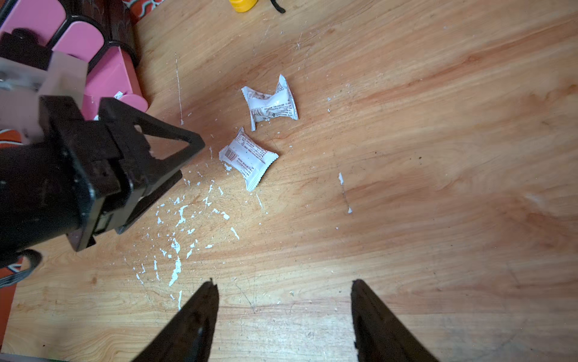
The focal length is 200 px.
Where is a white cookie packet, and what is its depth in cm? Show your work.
Location: (268, 106)
Edge pixels: (248, 107), (292, 96)
Apparent size = √((292 - 248)² + (107 - 96)²) = 45 px
Actual size ≈ 5.7 cm
Distance from the camera = focal length × actual size / apparent size = 200 × 5.7 / 45 = 25.3 cm
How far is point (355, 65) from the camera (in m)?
0.25
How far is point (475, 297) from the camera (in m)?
0.16
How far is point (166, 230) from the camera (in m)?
0.31
